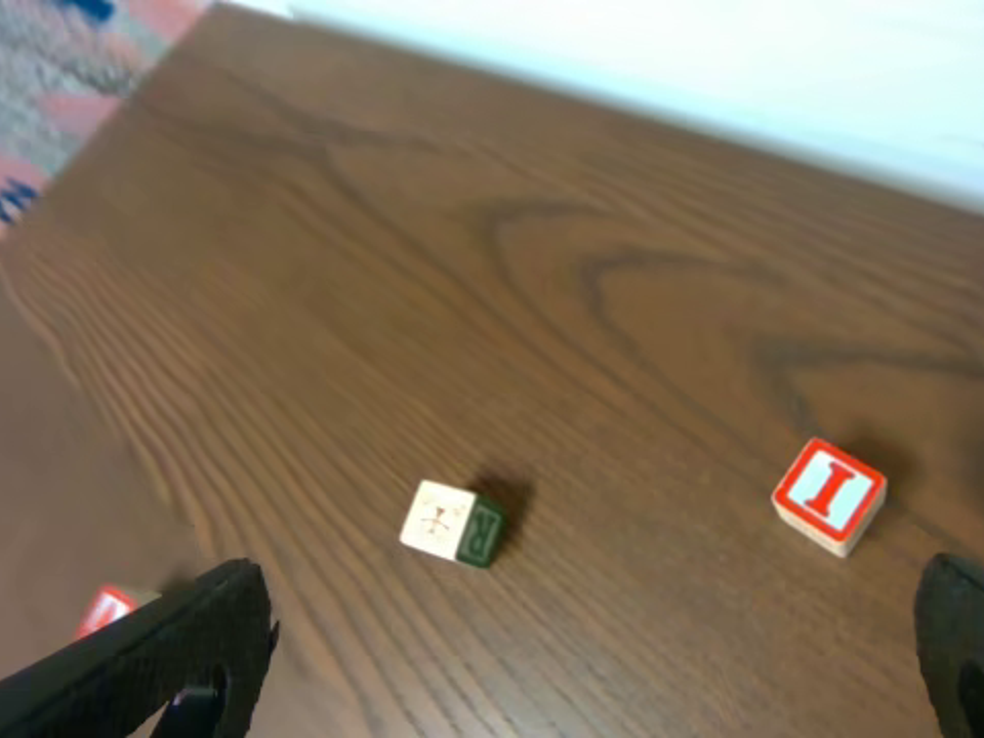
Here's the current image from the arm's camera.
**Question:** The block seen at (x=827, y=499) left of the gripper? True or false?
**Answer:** False

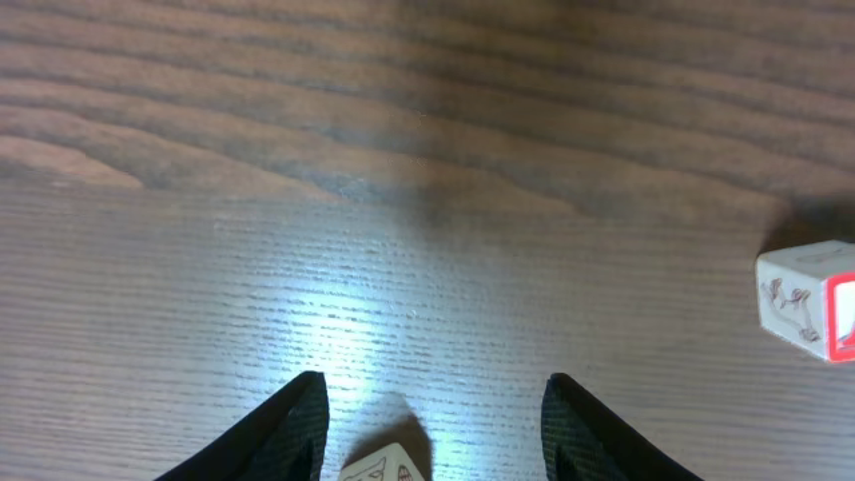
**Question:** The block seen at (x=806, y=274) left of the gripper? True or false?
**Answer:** False

